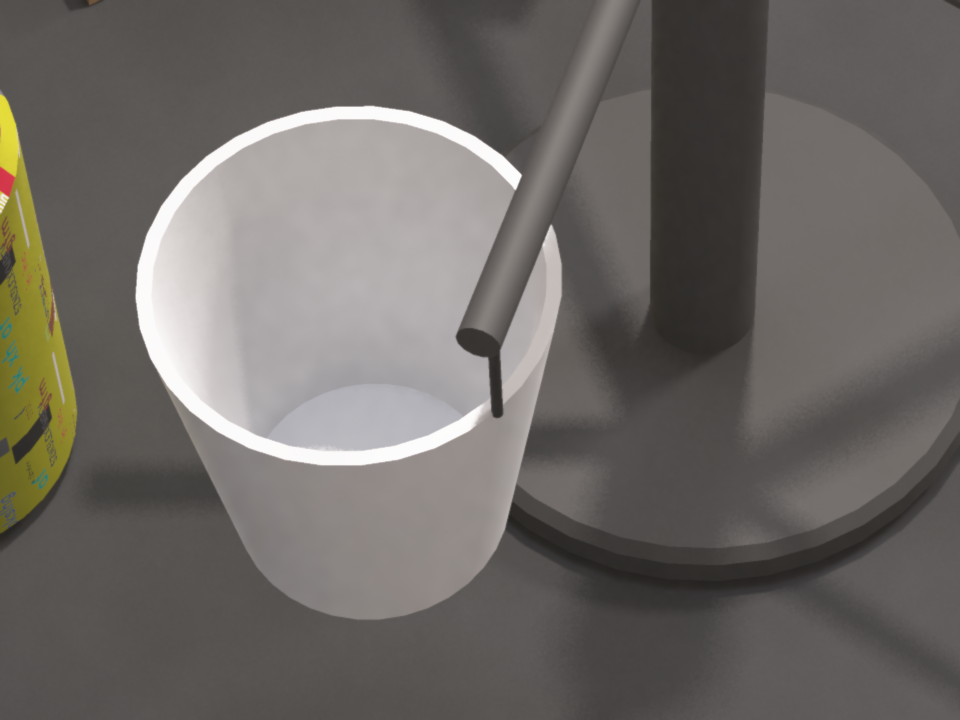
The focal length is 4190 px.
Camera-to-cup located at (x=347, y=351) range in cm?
approx. 90.5 centimeters
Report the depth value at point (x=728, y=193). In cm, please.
approx. 97.6 centimeters
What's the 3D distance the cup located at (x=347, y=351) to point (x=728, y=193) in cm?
approx. 11.8 centimeters
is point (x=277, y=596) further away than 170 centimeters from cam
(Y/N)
N
